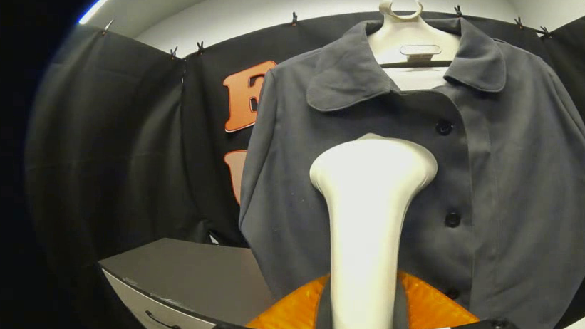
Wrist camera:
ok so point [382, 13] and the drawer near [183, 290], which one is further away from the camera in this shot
Comparing how far point [382, 13] and the drawer near [183, 290] are from the camera, the farther is the drawer near [183, 290].
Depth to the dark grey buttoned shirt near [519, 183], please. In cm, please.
The camera is separated from the dark grey buttoned shirt near [519, 183] by 15.6 cm.
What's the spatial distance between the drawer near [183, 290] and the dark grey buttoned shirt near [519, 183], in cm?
Taking depth into account, the drawer near [183, 290] and the dark grey buttoned shirt near [519, 183] are 56.4 cm apart.
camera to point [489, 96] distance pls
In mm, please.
Point [489, 96] appears at a camera distance of 177 mm.
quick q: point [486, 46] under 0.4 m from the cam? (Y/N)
Y
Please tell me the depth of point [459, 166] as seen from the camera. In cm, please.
The depth of point [459, 166] is 17.6 cm.
